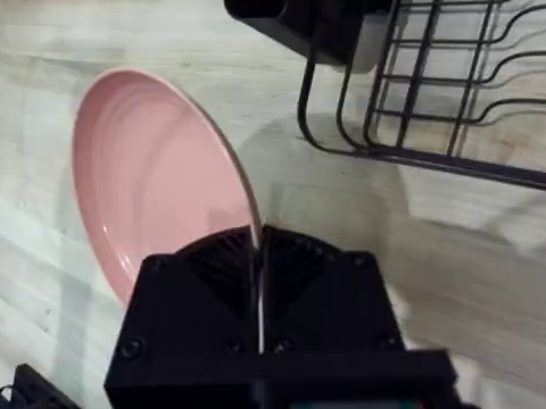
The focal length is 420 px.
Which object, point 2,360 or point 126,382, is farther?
point 2,360

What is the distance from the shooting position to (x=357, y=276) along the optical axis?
0.144 metres

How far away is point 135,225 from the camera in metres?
0.236

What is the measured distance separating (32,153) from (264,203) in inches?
15.76

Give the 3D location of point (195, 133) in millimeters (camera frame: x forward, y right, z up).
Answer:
(208, -39, 36)

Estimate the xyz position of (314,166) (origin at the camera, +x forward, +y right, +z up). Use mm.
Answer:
(369, 36, 34)

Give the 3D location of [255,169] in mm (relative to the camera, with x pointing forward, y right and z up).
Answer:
(399, -17, 33)

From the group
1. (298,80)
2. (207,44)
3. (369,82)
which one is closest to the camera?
(369,82)

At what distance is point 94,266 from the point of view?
0.507 metres

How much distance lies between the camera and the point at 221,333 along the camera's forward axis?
0.124 metres

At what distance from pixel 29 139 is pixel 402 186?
1.760 feet

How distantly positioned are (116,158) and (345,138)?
156mm

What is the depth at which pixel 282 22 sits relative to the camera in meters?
0.243

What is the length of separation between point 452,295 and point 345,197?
0.110m

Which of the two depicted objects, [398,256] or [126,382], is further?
[398,256]

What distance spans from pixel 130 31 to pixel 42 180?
9.64 inches

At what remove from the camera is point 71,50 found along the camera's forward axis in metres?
0.553

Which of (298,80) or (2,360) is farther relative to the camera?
(2,360)

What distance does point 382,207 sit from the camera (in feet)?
1.109

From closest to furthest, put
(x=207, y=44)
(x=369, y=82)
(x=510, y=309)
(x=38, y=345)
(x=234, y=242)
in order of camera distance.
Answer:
(x=234, y=242), (x=510, y=309), (x=369, y=82), (x=207, y=44), (x=38, y=345)

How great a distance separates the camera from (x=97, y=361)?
0.498 m

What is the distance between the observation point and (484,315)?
300 mm

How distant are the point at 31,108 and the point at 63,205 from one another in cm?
16.8
